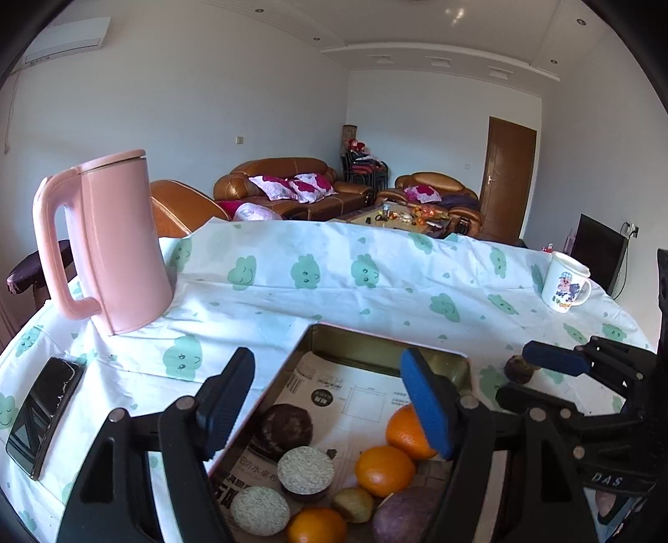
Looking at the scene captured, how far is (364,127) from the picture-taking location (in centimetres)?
403.7

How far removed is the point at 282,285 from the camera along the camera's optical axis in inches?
14.64

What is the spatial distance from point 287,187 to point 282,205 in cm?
35.0

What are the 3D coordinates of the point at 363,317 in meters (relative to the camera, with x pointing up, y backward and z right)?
(-0.039, -0.316, 0.046)

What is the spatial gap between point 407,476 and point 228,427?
0.386 ft

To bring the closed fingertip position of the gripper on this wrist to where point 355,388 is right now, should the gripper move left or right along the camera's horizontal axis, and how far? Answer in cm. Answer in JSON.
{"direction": "right", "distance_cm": 2.6}

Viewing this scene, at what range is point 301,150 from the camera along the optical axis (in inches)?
134.21

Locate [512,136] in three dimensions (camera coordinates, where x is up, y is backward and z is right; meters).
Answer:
(2.481, -2.840, 3.089)

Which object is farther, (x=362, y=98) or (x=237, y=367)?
(x=362, y=98)

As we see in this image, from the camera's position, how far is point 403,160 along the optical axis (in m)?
3.945

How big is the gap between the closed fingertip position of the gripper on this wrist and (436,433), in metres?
0.071

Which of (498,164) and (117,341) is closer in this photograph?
(117,341)

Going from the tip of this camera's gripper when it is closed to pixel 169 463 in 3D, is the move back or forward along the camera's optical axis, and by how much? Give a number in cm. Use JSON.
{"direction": "back", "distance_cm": 8.2}

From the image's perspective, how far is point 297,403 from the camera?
0.647ft

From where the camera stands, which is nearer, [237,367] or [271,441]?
[237,367]

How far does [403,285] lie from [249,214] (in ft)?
3.874

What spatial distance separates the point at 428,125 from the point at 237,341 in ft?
15.195

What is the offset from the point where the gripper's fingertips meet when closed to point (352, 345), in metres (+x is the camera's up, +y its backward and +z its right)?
(-0.020, -0.102, 0.024)

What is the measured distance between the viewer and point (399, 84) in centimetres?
334.9

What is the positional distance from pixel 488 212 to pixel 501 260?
4.174 meters

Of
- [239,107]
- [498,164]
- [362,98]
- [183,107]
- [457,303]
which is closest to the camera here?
[457,303]

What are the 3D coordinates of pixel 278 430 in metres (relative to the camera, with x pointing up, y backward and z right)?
(-0.095, -0.147, -0.032)

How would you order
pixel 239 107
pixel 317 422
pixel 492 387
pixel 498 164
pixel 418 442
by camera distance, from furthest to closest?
pixel 498 164 > pixel 239 107 > pixel 492 387 > pixel 317 422 > pixel 418 442

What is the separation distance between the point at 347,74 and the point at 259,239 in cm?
509.4

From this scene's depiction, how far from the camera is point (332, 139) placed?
395.2 centimetres

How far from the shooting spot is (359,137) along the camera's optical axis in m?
4.167

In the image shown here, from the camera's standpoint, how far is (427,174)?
11.839 feet
